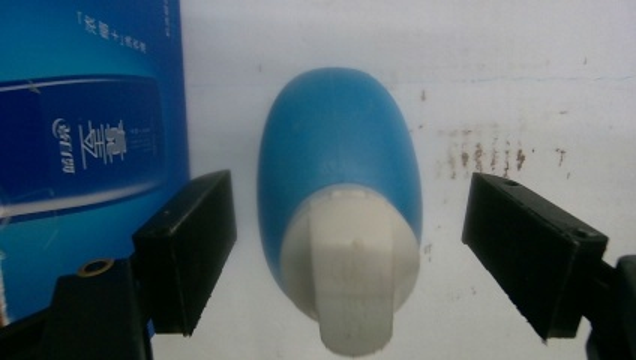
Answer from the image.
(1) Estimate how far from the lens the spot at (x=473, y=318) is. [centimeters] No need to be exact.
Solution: 29
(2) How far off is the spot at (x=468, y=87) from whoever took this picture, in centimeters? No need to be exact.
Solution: 25
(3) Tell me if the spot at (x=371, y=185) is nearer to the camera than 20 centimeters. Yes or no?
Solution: Yes.
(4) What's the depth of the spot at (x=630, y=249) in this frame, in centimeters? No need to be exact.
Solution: 28
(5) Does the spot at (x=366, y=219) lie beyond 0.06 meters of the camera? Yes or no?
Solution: Yes.
